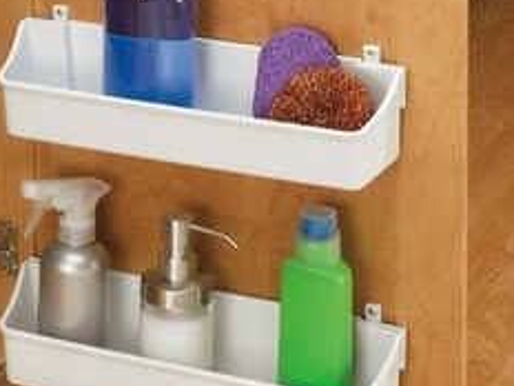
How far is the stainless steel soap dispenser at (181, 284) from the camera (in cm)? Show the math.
Edge pixels: (192, 218), (160, 360)
Real span ≈ 13.0 cm
Span in pixels = √((192 − 160)² + (360 − 218)²) = 146 px
Focal length ≈ 3230 px
Depth = focal length × real span / span in pixels = 3230 × 13.0 / 146 = 287.6 cm
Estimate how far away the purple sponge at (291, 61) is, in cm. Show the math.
Edge pixels: (252, 109), (334, 46)
Real span ≈ 9.0 cm
Span in pixels = √((334 − 252)² + (109 − 46)²) = 103 px
Depth = focal length × real span / span in pixels = 3230 × 9.0 / 103 = 282.2 cm
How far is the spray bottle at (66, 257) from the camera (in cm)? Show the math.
Edge pixels: (65, 178), (65, 340)
Real span ≈ 14.8 cm
Span in pixels = 340 − 178 = 162 px
Depth = focal length × real span / span in pixels = 3230 × 14.8 / 162 = 295.1 cm
